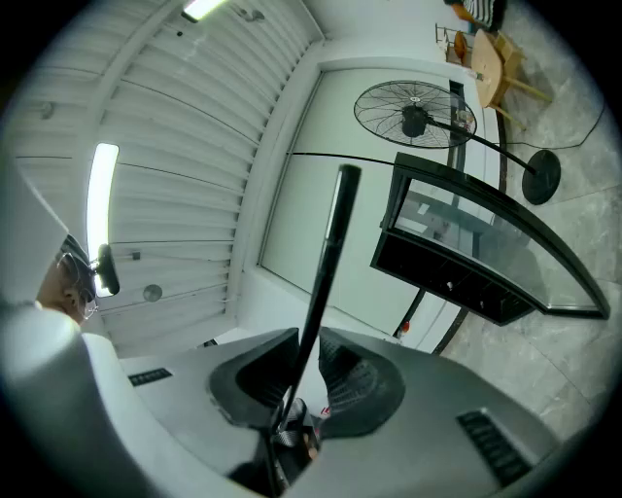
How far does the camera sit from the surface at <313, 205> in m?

Roughly 1.71 m.

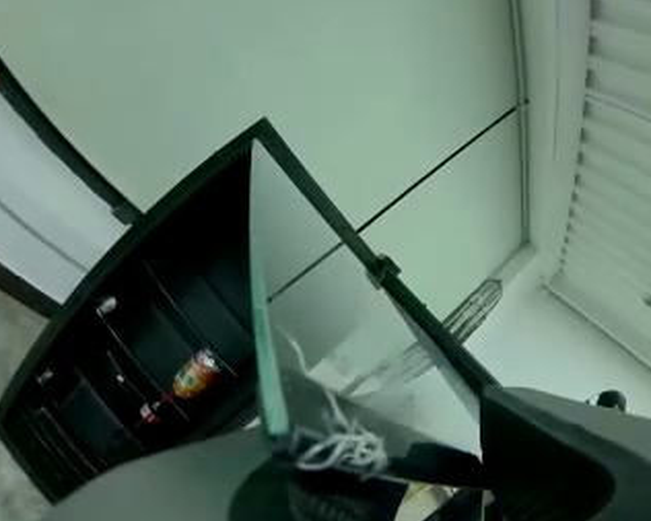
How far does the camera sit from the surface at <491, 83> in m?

Roughly 1.42 m.

